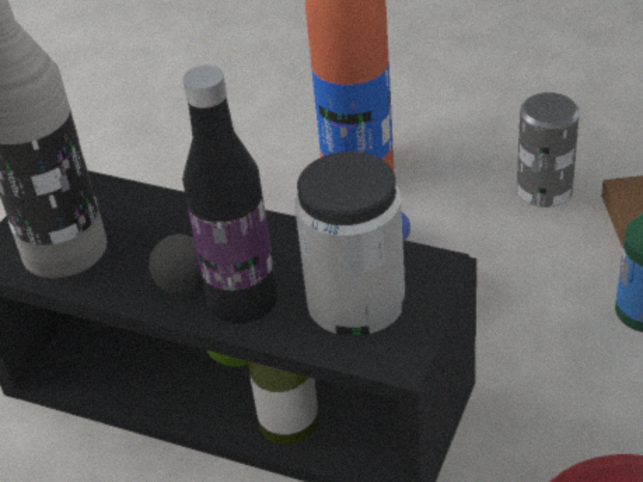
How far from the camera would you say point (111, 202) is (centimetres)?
109.8 centimetres

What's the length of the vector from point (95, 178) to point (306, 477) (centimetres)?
35.5 centimetres

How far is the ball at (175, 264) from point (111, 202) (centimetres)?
16.5 centimetres

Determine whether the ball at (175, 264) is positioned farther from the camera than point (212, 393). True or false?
false

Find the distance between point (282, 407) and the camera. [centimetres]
102.4 centimetres

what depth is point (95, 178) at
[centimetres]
112.7 centimetres

